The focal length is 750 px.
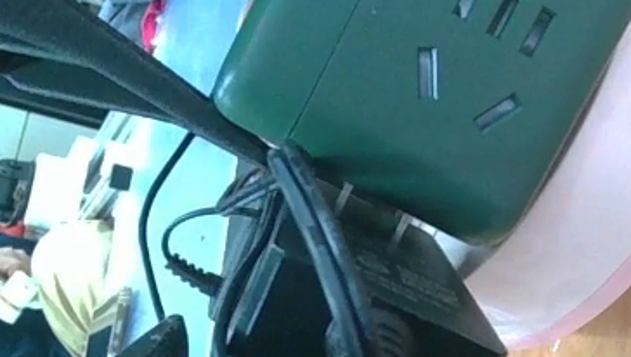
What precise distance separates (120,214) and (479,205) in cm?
79.9

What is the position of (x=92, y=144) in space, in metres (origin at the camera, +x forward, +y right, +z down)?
(1.113, -0.328, -0.048)

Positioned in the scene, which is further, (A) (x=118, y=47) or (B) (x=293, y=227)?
(A) (x=118, y=47)

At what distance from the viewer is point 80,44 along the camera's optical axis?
0.428 ft

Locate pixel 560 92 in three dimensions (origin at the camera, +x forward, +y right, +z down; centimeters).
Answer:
(13.0, 4.3, -1.5)

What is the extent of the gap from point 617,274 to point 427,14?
0.061 meters

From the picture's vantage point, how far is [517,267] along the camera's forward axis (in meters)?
0.146

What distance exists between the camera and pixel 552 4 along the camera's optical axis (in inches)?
5.01

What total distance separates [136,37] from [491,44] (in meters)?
0.894

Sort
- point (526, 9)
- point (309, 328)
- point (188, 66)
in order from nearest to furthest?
point (309, 328)
point (526, 9)
point (188, 66)

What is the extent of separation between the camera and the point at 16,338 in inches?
43.36

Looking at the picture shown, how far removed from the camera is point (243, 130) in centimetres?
14.0

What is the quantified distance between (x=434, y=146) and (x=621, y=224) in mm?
39

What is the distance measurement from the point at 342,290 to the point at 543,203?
65mm

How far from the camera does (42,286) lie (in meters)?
0.935

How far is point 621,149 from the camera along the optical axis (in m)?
0.135

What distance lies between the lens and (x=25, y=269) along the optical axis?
0.996 meters

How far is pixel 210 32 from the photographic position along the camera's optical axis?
665 mm

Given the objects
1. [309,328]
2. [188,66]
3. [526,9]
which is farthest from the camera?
[188,66]

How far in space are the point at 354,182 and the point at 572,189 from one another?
42mm

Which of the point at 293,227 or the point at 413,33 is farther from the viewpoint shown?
the point at 413,33

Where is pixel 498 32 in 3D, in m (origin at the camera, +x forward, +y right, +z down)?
(0.128, 0.031, -0.025)
